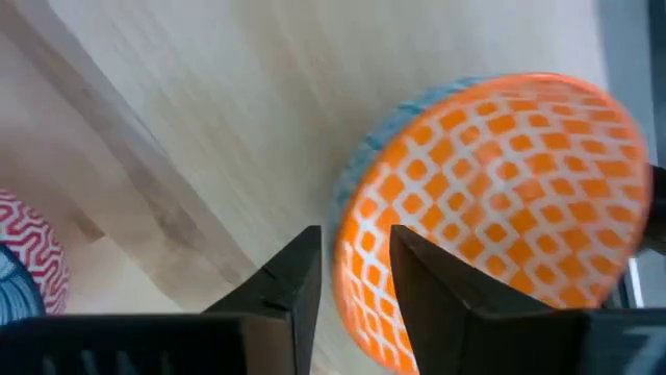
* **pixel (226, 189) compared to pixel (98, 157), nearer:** pixel (226, 189)
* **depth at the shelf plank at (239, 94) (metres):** 0.15
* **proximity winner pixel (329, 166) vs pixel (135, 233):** pixel (329, 166)
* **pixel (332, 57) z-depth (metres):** 0.15
